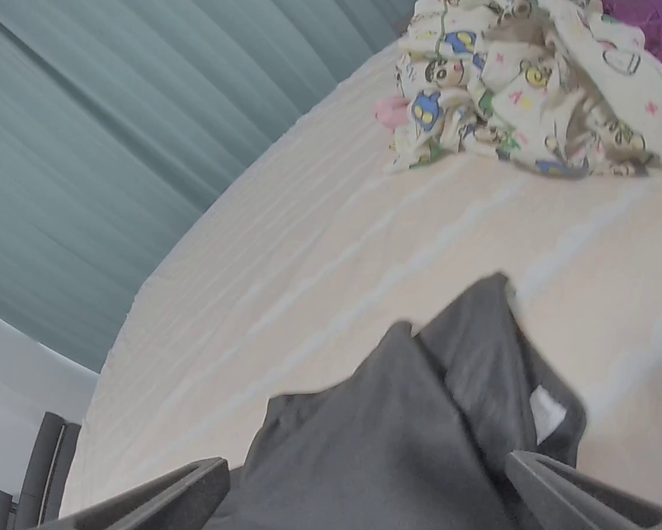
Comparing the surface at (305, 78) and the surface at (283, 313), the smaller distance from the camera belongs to the surface at (283, 313).
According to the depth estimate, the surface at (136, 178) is 1.39 meters from the camera.
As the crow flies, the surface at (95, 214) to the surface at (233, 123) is 0.90 meters.
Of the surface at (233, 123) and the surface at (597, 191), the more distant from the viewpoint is the surface at (233, 123).
